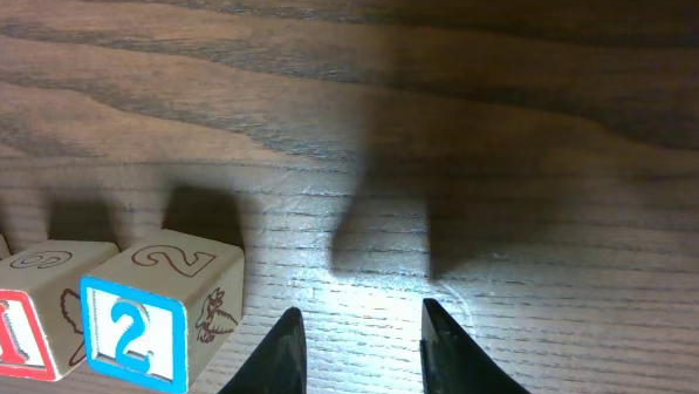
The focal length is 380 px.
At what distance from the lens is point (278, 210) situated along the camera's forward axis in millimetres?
109

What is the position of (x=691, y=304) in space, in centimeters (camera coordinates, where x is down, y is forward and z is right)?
(2.7, 9.3, 8.5)

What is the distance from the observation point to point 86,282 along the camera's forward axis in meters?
0.09

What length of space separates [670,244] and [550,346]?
0.04 metres

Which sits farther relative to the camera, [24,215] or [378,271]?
[24,215]

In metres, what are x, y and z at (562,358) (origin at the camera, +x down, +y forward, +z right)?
(0.045, 0.104, 0.059)

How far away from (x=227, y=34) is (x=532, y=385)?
0.13 m

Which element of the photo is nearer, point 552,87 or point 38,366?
point 552,87

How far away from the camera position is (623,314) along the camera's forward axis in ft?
0.32

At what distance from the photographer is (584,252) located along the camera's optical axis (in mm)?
95

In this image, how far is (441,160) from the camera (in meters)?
0.10

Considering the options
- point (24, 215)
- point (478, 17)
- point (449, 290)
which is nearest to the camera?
point (478, 17)

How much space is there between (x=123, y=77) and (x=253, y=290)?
7.3cm

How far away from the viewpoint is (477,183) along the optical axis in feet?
0.31

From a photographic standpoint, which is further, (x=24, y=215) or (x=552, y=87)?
(x=24, y=215)

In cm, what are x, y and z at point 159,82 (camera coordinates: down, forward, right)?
(-3.2, 10.5, -5.3)

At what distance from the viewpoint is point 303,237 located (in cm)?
11.0

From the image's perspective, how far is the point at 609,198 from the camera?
0.09 metres

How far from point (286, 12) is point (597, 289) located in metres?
0.10

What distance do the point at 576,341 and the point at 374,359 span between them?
0.189 feet

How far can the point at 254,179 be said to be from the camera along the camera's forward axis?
10.8 centimetres

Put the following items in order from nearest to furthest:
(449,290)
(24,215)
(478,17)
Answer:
(478,17) < (449,290) < (24,215)

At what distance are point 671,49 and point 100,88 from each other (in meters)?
0.14
